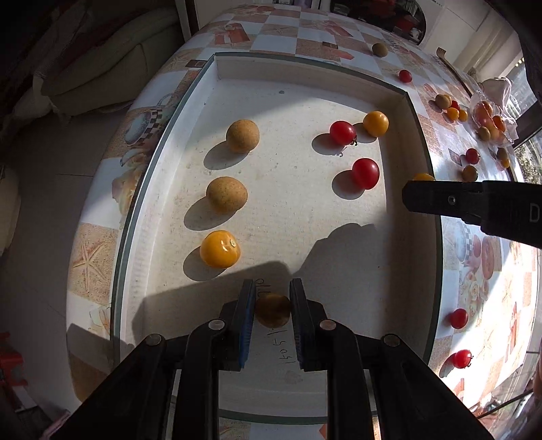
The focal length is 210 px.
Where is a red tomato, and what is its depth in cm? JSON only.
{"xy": [366, 170], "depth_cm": 13.9}
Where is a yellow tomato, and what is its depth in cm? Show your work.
Position in the image: (219, 251)
Edge pixels: (206, 236), (234, 264)
Size in pixels = √((234 - 206)² + (264 - 236)²) = 40 px
True size ≈ 2.3 cm
Distance = focal length × true size / size in pixels = 210 × 2.3 / 40 = 12.1 cm
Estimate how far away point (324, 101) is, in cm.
17.9
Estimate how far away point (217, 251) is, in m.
0.118
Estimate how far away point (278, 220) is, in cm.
14.5
